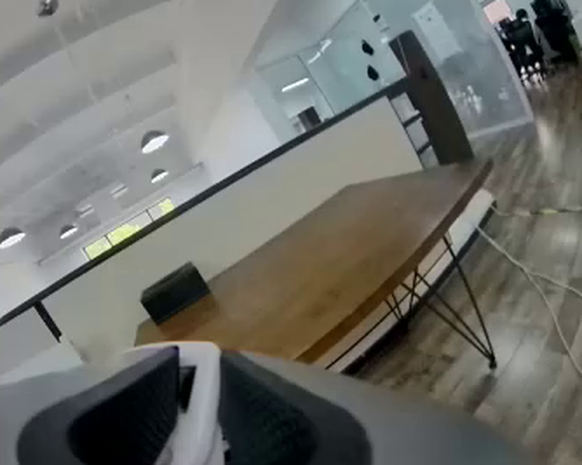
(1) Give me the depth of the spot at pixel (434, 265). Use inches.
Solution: About 57.3 inches.
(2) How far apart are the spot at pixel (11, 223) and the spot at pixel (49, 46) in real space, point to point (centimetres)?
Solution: About 396.9 centimetres.
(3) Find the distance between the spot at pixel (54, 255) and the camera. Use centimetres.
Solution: About 411.8 centimetres.
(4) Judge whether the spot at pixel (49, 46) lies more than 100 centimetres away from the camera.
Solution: Yes.
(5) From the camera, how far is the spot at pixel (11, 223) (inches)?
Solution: About 134.3 inches.
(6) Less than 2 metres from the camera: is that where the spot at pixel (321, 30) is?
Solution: No.
